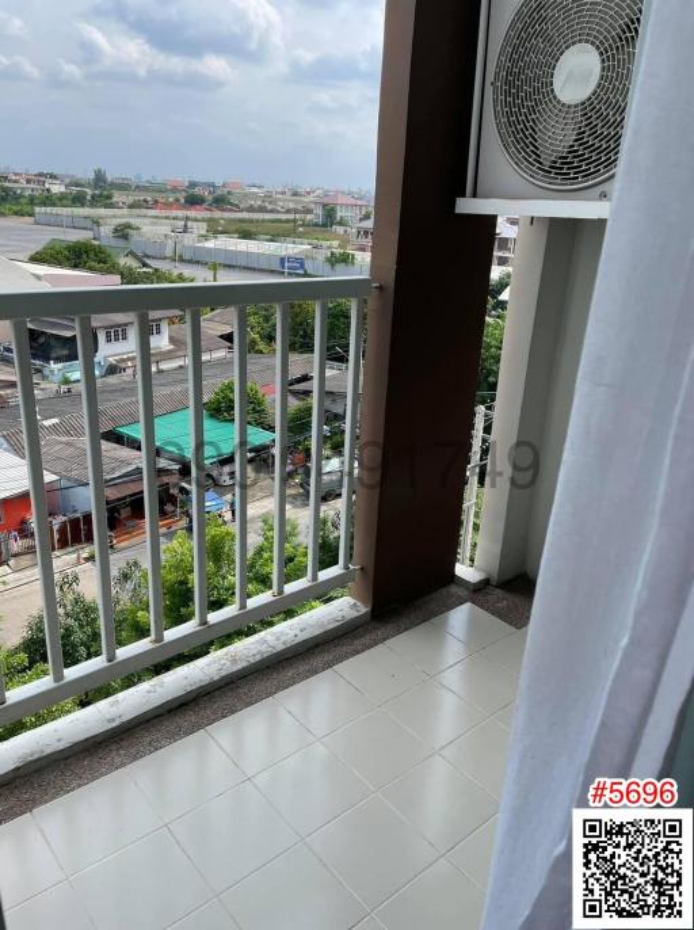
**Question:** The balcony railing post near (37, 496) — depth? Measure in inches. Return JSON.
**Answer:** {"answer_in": 95.5}

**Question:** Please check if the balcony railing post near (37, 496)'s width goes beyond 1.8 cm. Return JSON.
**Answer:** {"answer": true}

